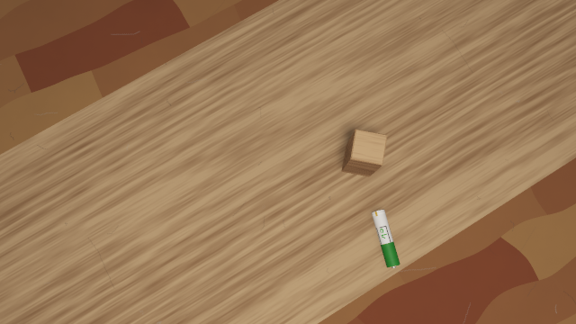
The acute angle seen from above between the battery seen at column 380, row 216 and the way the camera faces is 15°.
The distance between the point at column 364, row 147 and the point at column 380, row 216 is 6.6 centimeters.
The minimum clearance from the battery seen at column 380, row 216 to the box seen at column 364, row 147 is 2.8 centimeters.
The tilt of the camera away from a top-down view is 11°.
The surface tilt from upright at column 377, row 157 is 89°.
